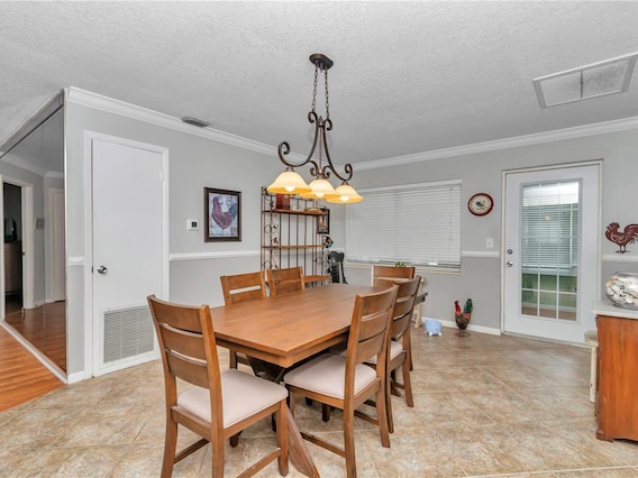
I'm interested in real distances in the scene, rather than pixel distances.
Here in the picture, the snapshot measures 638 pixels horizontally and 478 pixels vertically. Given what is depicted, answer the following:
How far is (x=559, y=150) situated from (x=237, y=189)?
3.69 m

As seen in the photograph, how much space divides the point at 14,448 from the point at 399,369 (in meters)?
2.75

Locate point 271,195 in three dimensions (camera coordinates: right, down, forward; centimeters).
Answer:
(-63, -57, 437)

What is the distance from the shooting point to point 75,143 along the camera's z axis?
2686 mm

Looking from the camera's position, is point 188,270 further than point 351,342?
Yes

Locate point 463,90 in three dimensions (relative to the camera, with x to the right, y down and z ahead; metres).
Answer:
(1.15, -1.18, 2.66)

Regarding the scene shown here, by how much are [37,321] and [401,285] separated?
3.96m

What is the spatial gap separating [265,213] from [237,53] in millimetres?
2411

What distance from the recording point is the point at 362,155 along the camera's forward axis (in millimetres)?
4733

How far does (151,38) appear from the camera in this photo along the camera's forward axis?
195cm

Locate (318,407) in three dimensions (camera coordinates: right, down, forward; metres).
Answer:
(-0.01, 1.20, 2.37)

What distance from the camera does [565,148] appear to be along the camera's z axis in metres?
3.70

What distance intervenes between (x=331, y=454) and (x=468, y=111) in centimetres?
301

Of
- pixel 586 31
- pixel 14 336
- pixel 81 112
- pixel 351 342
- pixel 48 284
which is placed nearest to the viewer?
pixel 351 342

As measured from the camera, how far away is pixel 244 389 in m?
1.60

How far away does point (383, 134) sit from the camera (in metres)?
3.79

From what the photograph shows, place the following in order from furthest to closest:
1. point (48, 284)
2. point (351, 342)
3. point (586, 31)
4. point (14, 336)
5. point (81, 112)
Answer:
1. point (14, 336)
2. point (48, 284)
3. point (81, 112)
4. point (586, 31)
5. point (351, 342)

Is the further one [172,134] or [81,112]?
[172,134]

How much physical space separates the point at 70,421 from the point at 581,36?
12.9 feet

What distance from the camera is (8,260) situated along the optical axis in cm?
441

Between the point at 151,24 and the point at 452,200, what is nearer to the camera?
the point at 151,24

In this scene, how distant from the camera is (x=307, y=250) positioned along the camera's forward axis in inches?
199

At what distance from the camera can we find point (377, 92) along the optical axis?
8.84 feet
